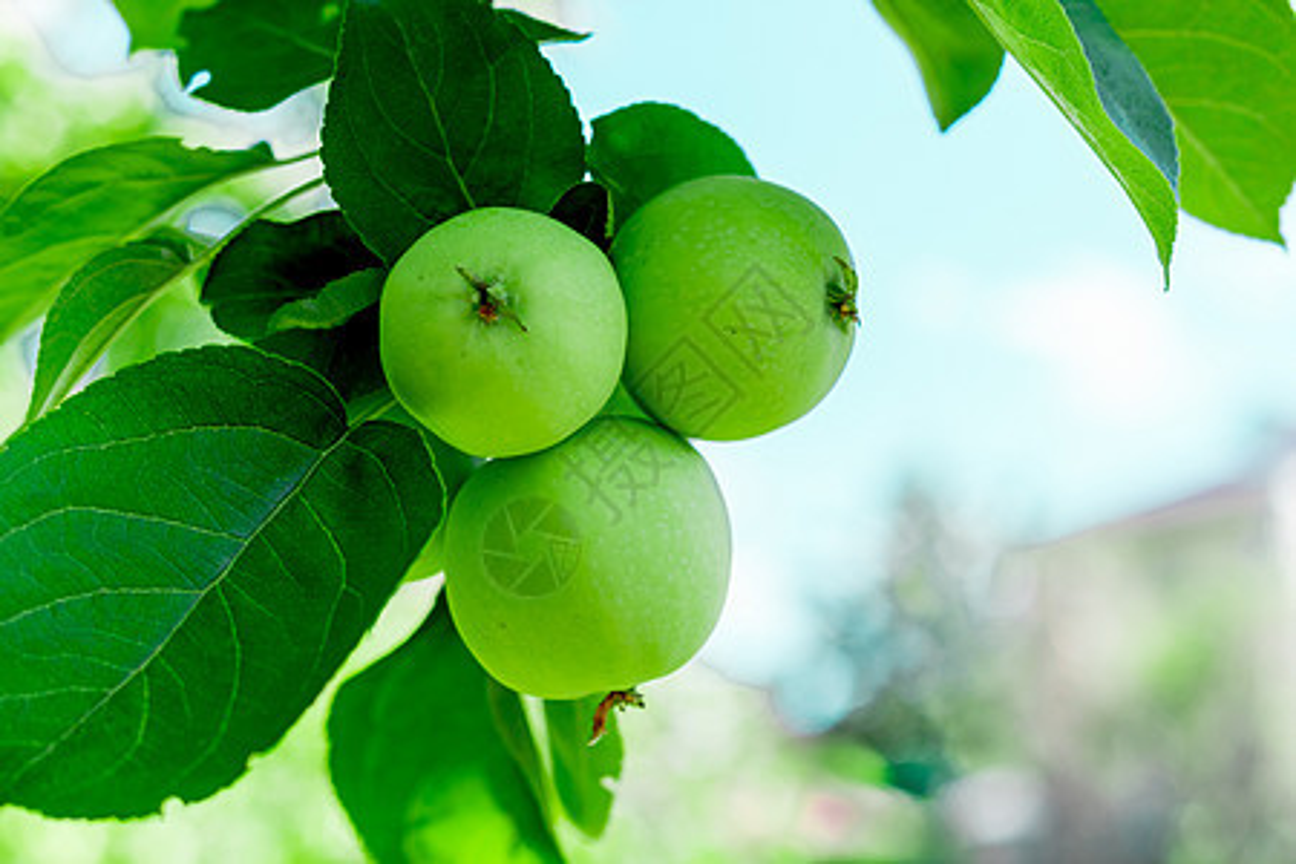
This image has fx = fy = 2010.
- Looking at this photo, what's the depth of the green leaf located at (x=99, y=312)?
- 38.4 cm
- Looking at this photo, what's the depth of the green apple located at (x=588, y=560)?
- 33.7 cm
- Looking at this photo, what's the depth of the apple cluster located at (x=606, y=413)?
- 35.5 cm
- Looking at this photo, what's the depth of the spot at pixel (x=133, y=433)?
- 33.9 cm
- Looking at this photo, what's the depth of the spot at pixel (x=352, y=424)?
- 34.9 cm
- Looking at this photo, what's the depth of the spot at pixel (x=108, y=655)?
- 33.2 cm
